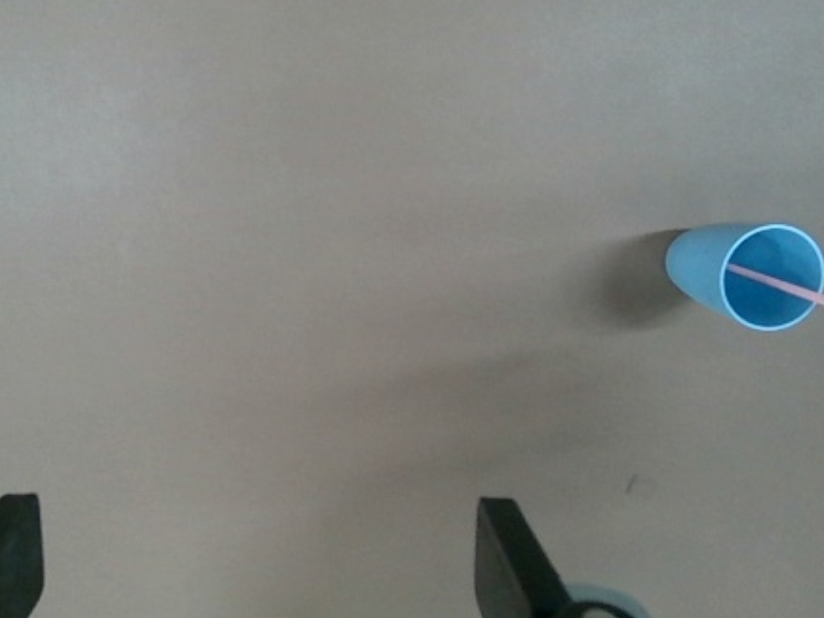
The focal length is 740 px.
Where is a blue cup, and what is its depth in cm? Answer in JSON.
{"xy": [775, 250], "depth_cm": 56.6}
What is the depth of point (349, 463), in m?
0.645
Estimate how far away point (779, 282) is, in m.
0.529
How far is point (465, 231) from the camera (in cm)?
62.2
